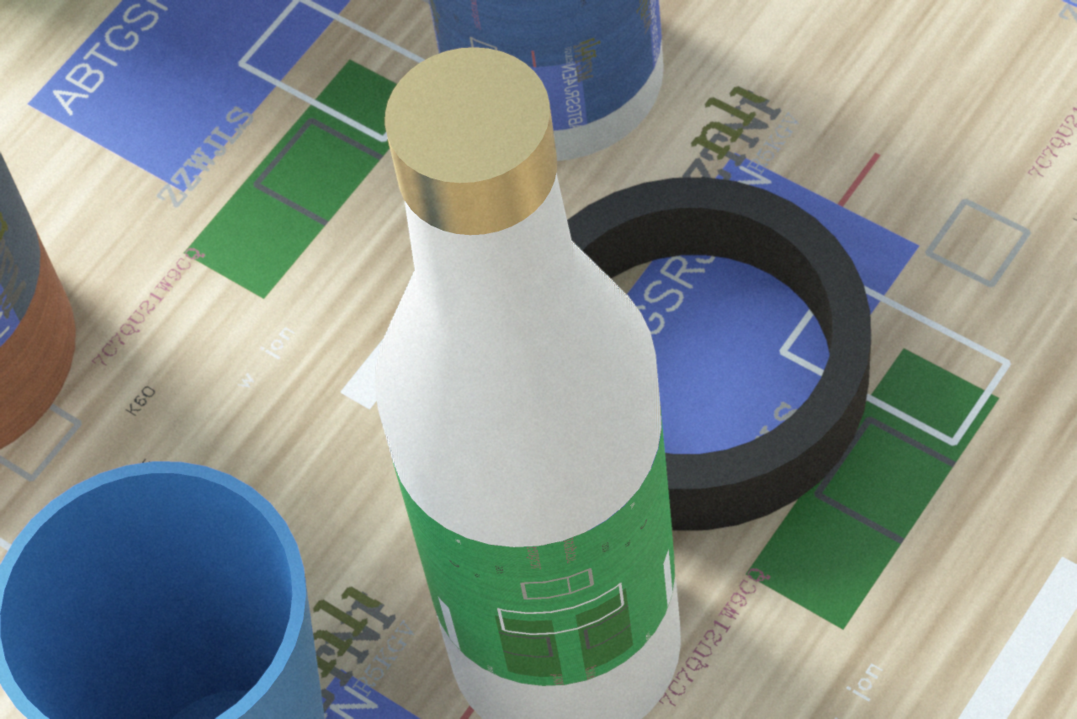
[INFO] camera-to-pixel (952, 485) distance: 674 mm.
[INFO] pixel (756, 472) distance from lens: 654 mm.
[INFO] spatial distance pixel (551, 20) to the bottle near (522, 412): 196 mm.
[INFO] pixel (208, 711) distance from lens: 655 mm.
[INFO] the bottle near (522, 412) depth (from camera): 513 mm.
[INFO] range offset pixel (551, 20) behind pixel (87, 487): 104 mm.
